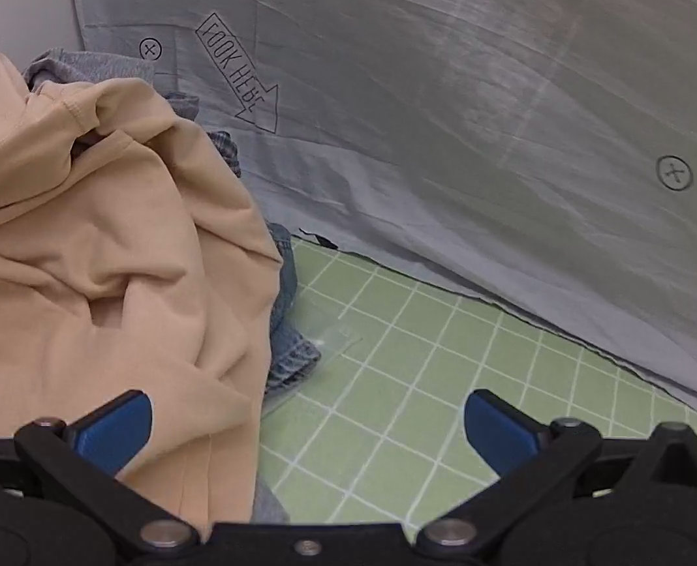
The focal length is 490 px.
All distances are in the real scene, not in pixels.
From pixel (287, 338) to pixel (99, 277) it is 0.136 meters.
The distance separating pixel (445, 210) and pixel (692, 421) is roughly 0.281 meters.
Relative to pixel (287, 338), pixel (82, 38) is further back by 0.094 meters.
